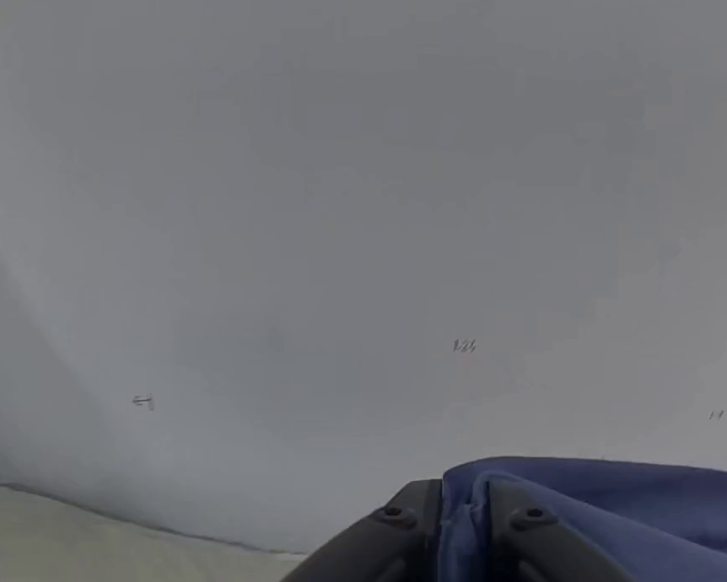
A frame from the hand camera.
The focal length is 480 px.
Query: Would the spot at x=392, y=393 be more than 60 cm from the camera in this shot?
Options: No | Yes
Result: Yes
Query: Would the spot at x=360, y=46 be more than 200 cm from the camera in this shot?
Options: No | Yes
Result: No
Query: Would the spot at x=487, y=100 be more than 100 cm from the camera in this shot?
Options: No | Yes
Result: No
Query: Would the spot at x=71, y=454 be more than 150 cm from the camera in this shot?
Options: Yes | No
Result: No
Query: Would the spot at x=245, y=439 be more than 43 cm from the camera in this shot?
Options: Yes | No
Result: Yes
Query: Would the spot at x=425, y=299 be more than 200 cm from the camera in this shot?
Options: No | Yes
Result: No
